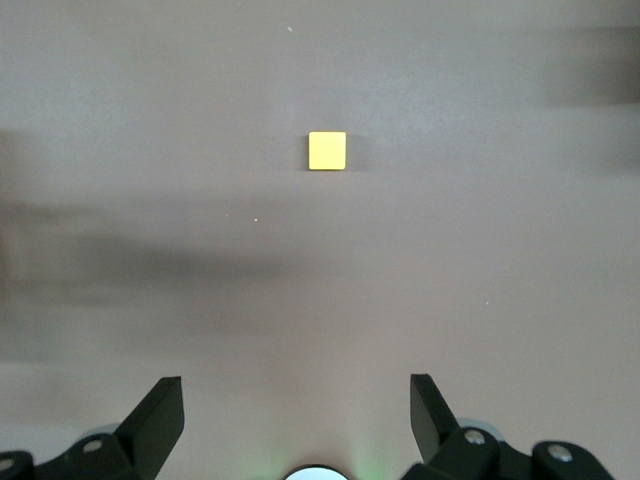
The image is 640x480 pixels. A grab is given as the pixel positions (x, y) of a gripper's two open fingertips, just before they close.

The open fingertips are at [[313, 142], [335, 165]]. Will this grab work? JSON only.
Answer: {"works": false, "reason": "too_narrow"}

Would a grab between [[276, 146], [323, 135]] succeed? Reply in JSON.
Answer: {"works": false, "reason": "finger_hits_object"}

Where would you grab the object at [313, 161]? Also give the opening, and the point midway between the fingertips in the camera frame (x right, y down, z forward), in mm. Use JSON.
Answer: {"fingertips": [[304, 151], [351, 151]], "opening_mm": 68, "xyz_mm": [8, -130, 560]}

